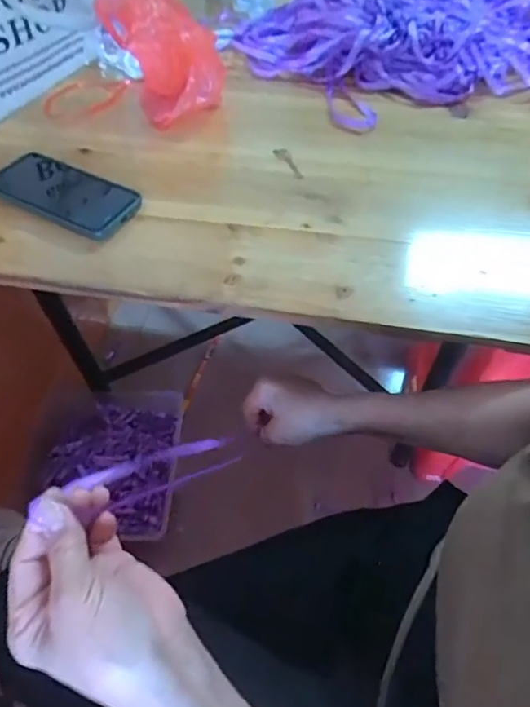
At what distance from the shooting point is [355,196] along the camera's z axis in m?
0.55

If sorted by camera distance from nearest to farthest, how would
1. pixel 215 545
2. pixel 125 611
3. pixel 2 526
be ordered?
1. pixel 125 611
2. pixel 2 526
3. pixel 215 545

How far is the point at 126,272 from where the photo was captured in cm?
49.0

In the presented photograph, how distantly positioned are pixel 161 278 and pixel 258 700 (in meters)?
0.36

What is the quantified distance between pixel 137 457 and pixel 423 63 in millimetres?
884

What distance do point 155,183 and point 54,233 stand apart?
0.13 m

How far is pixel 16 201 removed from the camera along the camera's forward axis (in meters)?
0.54

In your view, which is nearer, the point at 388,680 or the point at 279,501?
the point at 388,680

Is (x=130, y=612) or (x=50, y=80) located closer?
(x=130, y=612)

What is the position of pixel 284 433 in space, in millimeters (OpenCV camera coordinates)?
(20, 79, 515)

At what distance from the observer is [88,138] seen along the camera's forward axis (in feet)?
2.06

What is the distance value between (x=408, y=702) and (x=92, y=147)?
2.110 feet

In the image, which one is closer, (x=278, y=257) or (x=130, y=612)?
(x=130, y=612)

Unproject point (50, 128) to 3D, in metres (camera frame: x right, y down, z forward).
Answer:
(-0.274, -0.289, 0.631)

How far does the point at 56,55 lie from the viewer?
68.7 cm

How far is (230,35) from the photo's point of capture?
759 mm

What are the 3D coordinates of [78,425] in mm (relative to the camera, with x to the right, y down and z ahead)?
(-413, 156, 1146)

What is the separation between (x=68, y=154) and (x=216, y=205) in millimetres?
217

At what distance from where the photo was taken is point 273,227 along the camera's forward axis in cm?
52.9

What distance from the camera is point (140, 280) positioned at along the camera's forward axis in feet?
1.59

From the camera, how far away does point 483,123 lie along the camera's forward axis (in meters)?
0.63

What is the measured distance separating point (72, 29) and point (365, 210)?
1.609 ft

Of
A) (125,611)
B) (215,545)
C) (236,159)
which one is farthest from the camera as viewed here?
(215,545)
